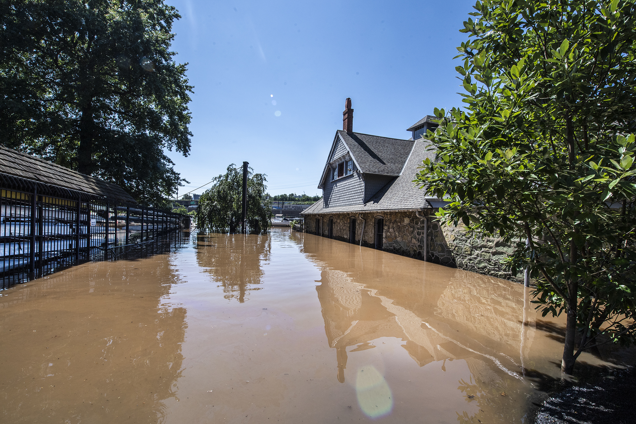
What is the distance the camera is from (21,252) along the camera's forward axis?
7.65m

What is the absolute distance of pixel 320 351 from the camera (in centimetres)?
371

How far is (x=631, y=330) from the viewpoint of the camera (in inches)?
120

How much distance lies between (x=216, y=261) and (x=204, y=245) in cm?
593

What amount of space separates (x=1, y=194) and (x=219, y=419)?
26.6ft

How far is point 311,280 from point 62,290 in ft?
17.4

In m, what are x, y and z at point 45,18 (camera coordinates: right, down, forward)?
(-14.49, -10.25, 15.96)

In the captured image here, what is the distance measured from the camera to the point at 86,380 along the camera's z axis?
287 centimetres

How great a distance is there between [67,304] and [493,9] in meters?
7.62

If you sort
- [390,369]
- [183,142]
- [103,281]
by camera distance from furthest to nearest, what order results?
1. [183,142]
2. [103,281]
3. [390,369]

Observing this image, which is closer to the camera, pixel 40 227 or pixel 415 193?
pixel 40 227

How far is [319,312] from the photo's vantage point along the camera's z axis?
520cm

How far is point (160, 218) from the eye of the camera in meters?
20.6

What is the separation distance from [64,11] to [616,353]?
24.2 m

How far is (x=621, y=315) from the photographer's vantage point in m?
5.97

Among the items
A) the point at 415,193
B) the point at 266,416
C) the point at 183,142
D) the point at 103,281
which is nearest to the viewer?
the point at 266,416

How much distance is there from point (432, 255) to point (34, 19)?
22812 millimetres

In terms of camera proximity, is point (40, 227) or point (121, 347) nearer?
point (121, 347)

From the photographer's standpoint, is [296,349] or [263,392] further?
[296,349]

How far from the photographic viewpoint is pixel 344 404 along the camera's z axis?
271 cm

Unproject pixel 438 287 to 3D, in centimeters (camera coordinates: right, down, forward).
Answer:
(296, 187, 731)

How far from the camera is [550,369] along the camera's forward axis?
3501 millimetres

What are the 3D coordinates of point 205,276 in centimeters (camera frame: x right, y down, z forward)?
(-297, 172, 783)
